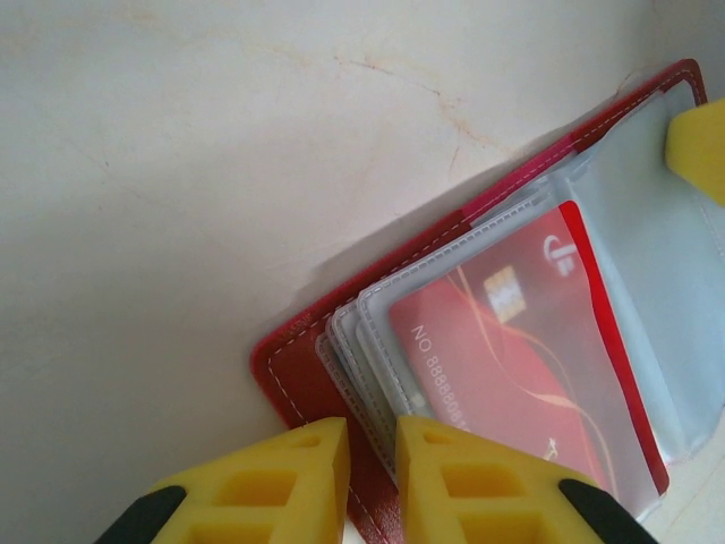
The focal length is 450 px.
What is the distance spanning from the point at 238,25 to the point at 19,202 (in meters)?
0.049

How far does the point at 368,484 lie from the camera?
3.73 inches

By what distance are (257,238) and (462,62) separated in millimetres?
64

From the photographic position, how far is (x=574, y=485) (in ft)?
0.201

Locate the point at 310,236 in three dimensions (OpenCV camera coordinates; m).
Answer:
(-0.011, -0.007, 0.092)

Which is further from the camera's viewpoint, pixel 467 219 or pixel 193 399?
pixel 467 219

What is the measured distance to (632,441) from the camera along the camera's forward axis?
0.119m

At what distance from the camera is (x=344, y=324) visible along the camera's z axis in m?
0.088

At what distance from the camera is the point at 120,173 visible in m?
0.077

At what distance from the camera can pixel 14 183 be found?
7.1 centimetres

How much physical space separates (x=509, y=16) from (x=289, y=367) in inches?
3.94

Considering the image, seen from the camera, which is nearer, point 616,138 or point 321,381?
point 321,381

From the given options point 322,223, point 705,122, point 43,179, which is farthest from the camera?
point 705,122

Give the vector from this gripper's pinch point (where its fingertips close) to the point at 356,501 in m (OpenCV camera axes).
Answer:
(-0.003, 0.014, 0.001)

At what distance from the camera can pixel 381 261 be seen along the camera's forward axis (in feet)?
0.322

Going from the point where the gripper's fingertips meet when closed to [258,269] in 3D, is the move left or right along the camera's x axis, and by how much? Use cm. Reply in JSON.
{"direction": "left", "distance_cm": 2.2}

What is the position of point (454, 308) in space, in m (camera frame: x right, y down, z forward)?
(0.019, 0.008, 0.093)

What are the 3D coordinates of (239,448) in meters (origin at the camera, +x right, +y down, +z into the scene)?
(-0.024, 0.035, 0.087)

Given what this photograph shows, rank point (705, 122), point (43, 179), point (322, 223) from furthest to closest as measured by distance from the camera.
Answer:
point (705, 122)
point (322, 223)
point (43, 179)

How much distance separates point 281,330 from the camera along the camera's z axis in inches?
3.52

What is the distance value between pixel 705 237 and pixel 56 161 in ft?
0.560

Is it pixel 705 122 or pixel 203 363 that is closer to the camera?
pixel 203 363

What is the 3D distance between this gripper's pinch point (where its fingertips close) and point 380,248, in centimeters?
4.0

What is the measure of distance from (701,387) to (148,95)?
0.166 meters

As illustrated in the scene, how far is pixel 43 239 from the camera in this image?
0.238 feet

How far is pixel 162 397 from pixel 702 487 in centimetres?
18.0

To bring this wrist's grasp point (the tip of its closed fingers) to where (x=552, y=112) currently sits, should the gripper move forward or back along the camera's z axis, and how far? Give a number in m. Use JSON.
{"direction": "forward", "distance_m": 0.024}
